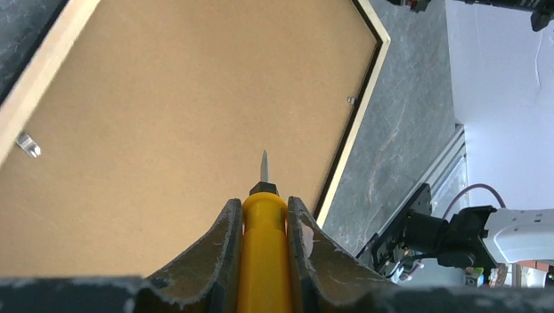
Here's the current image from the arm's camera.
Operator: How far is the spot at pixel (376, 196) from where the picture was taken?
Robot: roughly 582 mm
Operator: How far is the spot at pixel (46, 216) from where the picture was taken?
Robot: roughly 247 mm
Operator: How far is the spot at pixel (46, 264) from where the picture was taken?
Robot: roughly 251 mm
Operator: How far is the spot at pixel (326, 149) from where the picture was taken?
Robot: roughly 458 mm
